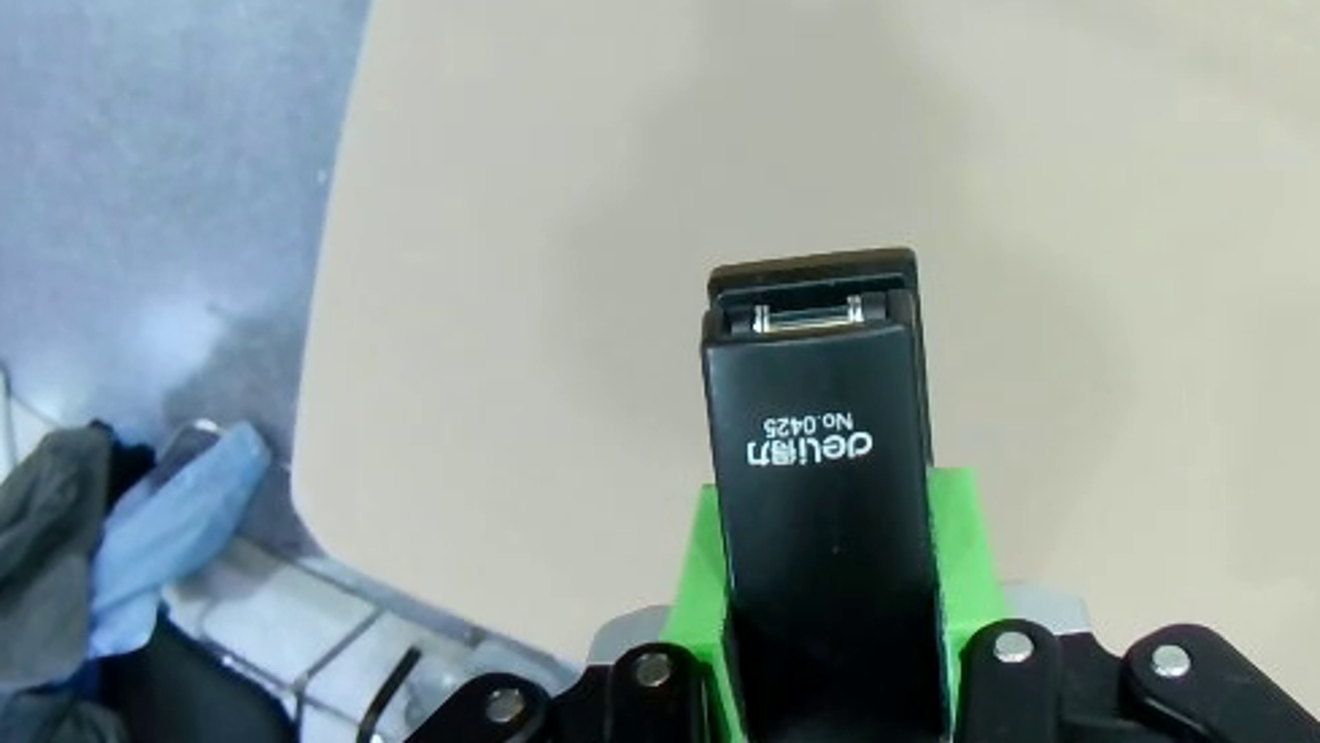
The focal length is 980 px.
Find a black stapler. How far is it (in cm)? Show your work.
Pixel: (819, 468)
Endpoints: (727, 576), (934, 559)
Span in pixels = sqrt((934 - 727)^2 + (576 - 559)^2) = 208 px
True span: about 2.7 cm
Depth = focal length * true span / span in pixels = 980 * 2.7 / 208 = 12.7 cm
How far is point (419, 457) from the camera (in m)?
0.41
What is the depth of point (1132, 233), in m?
0.34
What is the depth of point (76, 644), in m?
1.08
